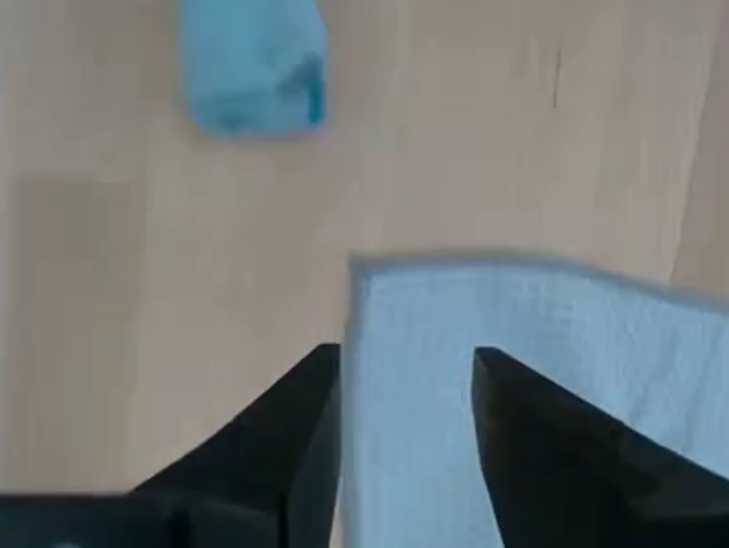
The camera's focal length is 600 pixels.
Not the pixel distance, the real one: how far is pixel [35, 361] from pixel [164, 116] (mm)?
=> 107 millimeters
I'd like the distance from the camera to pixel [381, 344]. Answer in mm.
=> 256 millimeters
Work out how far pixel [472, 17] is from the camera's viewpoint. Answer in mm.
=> 248 millimeters
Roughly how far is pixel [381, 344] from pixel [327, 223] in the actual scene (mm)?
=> 57 millimeters
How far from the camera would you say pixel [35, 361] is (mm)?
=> 229 millimeters
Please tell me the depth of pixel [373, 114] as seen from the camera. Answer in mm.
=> 244 millimeters
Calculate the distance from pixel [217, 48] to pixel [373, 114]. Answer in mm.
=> 66 millimeters
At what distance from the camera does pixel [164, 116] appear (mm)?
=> 228 millimeters
